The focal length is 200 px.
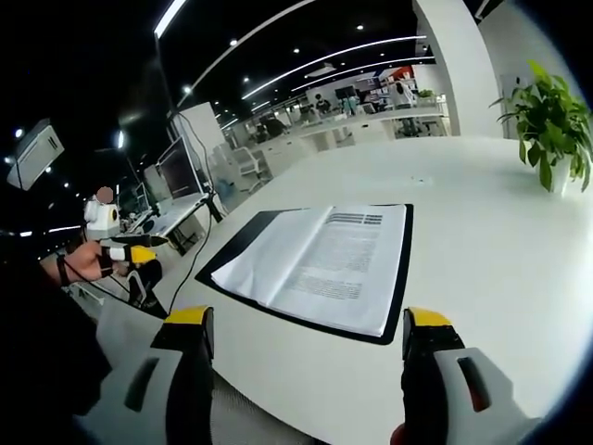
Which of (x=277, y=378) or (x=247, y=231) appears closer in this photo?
(x=277, y=378)

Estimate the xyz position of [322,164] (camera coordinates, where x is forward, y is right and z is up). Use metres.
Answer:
(0.910, 0.093, 0.299)

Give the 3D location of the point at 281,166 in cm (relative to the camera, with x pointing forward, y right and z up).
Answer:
(291.6, -34.7, 93.0)

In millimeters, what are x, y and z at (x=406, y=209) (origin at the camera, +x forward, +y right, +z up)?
(388, 225, 39)

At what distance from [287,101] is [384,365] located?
19.451 feet

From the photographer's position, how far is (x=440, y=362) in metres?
0.052

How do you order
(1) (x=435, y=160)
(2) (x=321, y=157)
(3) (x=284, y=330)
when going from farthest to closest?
(2) (x=321, y=157), (1) (x=435, y=160), (3) (x=284, y=330)

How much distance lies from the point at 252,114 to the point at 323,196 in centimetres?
524.1

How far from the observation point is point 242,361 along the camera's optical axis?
0.225m

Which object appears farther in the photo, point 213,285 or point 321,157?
point 321,157

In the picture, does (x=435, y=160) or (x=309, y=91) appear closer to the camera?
(x=435, y=160)

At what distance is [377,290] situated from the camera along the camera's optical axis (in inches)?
9.69

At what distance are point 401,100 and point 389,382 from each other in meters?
4.764

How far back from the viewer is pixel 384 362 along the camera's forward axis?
16.8cm

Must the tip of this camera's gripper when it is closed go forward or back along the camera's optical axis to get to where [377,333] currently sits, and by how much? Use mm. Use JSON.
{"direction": "forward", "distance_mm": 74}

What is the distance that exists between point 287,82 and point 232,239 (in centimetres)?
576.5

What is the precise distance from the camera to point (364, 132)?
84.41 inches

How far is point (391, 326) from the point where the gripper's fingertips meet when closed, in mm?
143

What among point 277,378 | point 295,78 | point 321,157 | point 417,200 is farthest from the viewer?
point 295,78

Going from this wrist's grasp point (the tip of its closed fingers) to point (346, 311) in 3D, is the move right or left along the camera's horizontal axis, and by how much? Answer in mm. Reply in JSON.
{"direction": "right", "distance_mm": 53}

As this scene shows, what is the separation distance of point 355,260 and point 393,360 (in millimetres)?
177

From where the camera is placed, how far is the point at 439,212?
0.337 meters

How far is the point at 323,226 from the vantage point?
1.406 ft

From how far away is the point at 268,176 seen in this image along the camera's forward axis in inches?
133.61

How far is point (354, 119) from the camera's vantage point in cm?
263.0

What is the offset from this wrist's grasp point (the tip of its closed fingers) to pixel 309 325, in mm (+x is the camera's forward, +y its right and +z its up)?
(123, 3, -77)

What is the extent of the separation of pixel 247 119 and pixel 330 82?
2.672 metres
